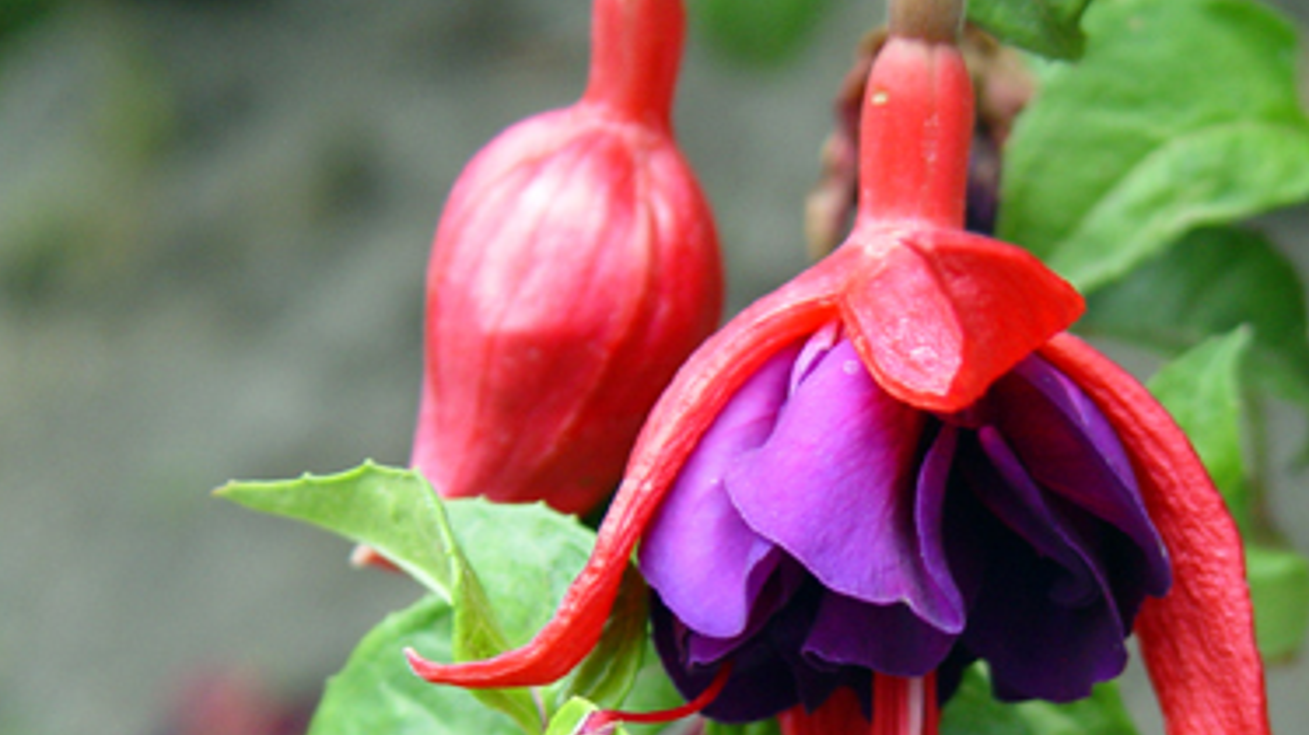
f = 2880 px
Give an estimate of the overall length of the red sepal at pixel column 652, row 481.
1.4 inches
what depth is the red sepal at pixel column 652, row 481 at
7.1 inches
